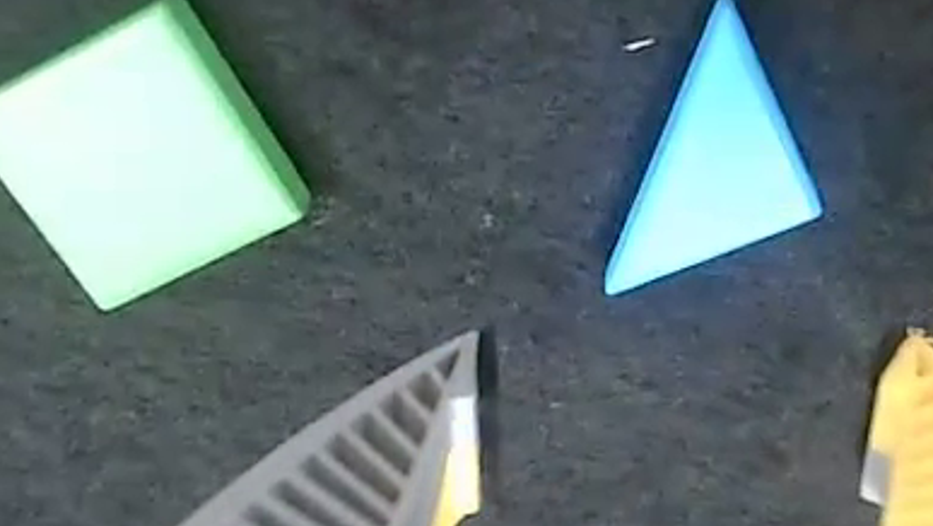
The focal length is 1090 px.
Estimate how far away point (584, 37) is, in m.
0.16
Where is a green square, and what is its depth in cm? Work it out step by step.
Pixel: (133, 150)
Endpoints: (70, 46), (196, 268)
Apparent span = sqrt((196 - 70)**2 + (268 - 46)**2) = 255 px
Real span ~ 3.6 cm
Depth = focal length * real span / apparent span = 1090 * 3.6 / 255 = 15.4 cm
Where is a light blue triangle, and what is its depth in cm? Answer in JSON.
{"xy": [714, 155], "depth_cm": 15.7}
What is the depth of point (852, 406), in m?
0.18
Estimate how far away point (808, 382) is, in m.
0.18
